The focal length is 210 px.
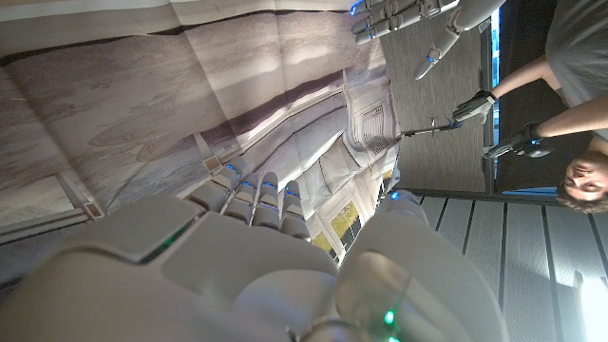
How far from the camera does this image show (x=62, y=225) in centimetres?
29.6

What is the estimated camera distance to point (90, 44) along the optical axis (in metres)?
0.32

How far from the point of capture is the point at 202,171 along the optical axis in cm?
39.8

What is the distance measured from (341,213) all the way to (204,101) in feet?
1.87

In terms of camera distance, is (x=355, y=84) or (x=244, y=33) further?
(x=355, y=84)

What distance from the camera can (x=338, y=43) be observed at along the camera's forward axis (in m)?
0.72

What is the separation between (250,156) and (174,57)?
0.21m

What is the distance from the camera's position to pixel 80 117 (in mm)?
309

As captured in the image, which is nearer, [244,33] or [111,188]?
[111,188]

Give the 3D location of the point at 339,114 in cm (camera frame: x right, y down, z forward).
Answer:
(14.7, -21.0, 77.7)

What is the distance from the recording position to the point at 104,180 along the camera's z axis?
1.056ft

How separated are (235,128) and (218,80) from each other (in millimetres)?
91

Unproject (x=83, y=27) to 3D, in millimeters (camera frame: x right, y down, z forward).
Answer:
(-321, -204, 313)

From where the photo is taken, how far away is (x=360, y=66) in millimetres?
824

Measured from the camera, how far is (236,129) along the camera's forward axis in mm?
434

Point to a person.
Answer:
[581, 116]

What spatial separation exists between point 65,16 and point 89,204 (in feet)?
0.83

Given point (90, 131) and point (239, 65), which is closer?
point (90, 131)
